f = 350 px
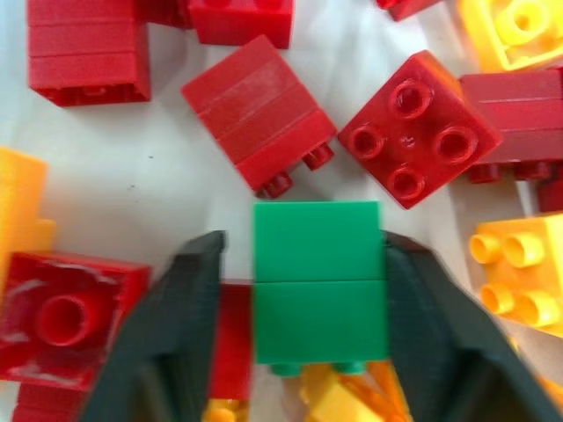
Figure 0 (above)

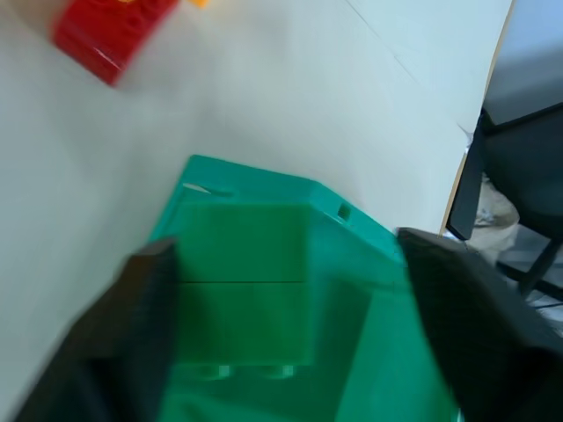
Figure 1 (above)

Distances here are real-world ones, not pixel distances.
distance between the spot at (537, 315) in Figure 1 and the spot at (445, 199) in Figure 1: 29.3 cm.
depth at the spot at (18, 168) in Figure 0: 9.6 cm.
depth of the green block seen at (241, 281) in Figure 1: 9.2 cm.
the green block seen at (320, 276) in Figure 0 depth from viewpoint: 9.1 cm.
